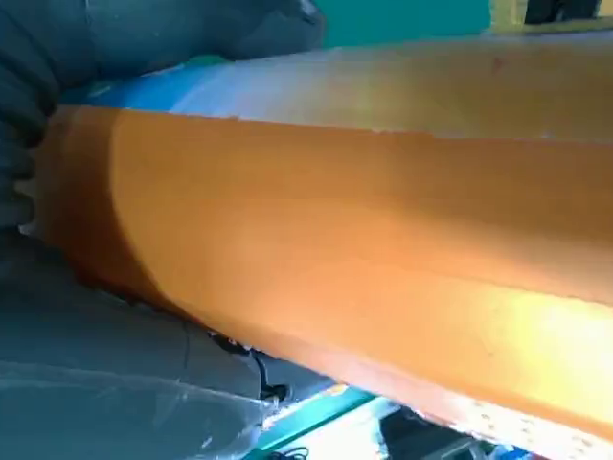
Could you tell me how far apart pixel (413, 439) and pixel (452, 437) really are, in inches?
3.1 in.

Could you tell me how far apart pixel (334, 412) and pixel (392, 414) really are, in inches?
8.2 in.

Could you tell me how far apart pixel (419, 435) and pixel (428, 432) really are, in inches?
0.9 in.

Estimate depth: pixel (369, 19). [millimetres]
235 mm.

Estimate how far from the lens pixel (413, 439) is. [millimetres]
831 mm.

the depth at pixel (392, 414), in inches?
34.8 in.

